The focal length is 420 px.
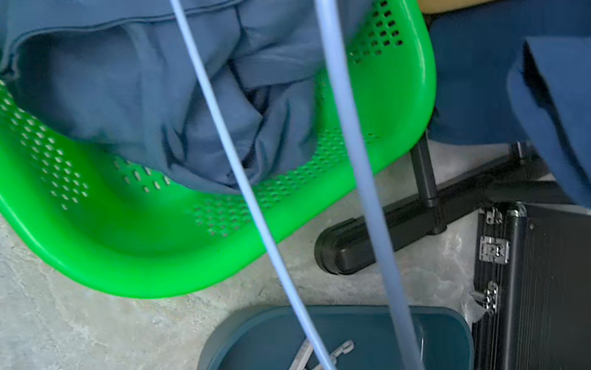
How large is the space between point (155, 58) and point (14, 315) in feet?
0.567

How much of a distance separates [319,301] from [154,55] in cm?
23.9

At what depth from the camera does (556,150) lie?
12.3 centimetres

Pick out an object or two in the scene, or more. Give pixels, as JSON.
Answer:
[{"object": "bare light-blue hanger", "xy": [346, 88]}]

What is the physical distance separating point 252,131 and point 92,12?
101mm

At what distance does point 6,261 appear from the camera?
31.4 centimetres

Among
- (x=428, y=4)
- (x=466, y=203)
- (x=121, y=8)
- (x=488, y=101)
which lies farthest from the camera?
(x=466, y=203)

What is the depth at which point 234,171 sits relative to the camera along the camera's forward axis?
27.3 cm

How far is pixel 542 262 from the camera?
438 millimetres

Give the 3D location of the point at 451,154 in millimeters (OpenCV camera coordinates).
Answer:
(179, -33, 453)

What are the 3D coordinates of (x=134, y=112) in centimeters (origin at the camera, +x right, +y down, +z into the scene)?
(-9.1, -4.0, 29.5)

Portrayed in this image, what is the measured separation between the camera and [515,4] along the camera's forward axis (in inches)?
9.75

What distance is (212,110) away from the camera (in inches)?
11.16

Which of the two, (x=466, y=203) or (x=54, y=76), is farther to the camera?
(x=466, y=203)

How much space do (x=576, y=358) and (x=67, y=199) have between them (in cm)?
56.9

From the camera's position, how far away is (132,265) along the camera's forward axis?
0.257 metres

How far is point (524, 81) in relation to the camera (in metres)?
0.144

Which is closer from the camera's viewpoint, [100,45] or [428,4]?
[100,45]
